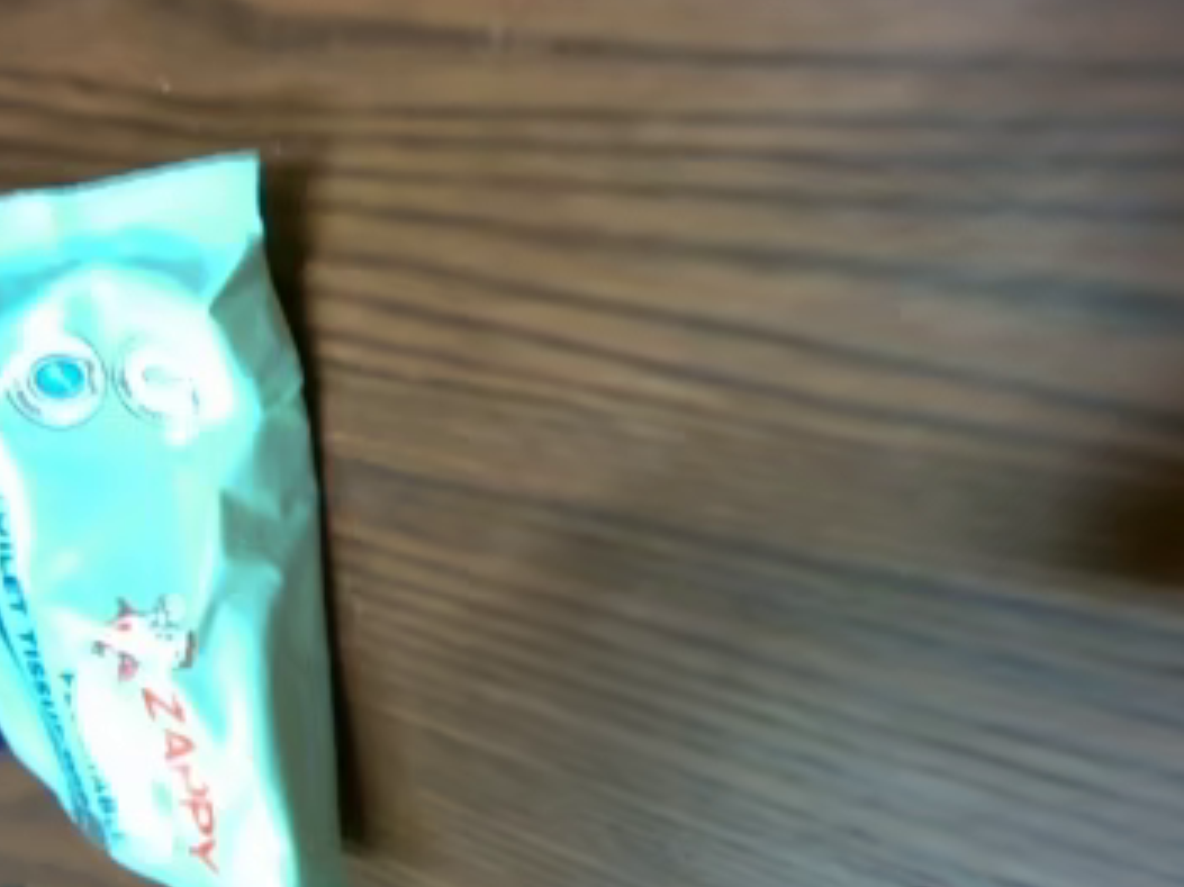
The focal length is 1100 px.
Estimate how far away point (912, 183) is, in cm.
11.5
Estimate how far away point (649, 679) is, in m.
0.150
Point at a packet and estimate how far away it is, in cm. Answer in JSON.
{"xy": [99, 433], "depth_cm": 15.4}
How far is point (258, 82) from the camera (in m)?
0.155
